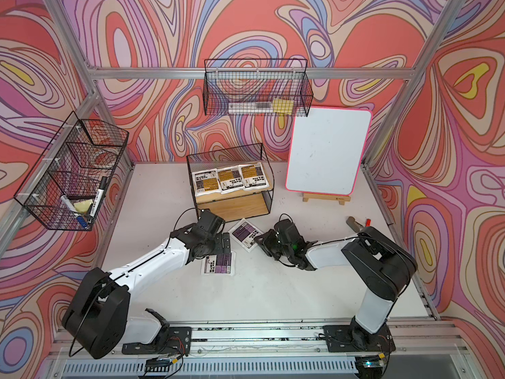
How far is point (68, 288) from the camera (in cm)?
82.1
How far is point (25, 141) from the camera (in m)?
0.656
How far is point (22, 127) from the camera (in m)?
0.649
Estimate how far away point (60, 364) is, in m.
0.711
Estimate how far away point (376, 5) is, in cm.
78.0
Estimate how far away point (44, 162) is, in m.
0.705
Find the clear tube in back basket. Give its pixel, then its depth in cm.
(238, 107), 83.1 cm
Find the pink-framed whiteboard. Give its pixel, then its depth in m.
(326, 155), 0.969 m
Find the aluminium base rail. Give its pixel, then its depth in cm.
(192, 350), 74.1 cm
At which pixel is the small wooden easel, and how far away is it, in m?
(341, 199), 1.030 m
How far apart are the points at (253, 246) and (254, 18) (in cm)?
78.4
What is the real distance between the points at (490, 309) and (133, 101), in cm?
133.0
